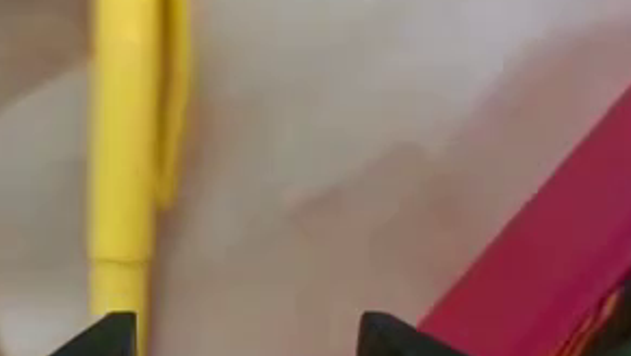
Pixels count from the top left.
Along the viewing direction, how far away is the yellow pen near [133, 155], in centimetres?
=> 13 centimetres
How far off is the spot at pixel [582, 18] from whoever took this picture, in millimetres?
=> 135 millimetres
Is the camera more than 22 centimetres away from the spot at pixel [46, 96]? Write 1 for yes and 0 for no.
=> 0
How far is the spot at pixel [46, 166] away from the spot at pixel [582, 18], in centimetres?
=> 10 centimetres
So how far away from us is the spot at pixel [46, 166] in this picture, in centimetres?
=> 12 centimetres
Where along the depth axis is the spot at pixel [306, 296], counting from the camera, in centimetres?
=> 13 centimetres
